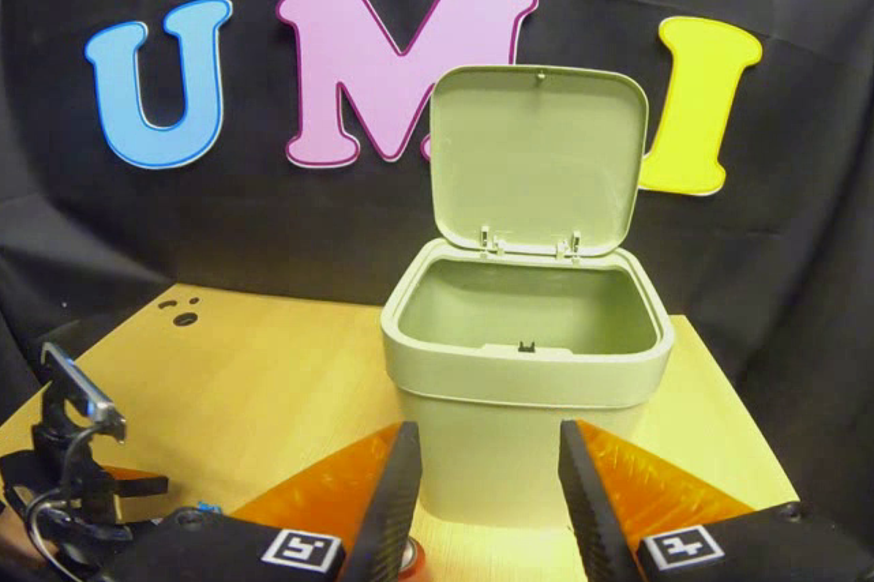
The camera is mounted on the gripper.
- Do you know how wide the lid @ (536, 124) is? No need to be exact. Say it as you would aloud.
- Nineteen centimetres
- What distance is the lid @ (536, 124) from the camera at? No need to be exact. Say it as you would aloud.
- Thirty-seven centimetres
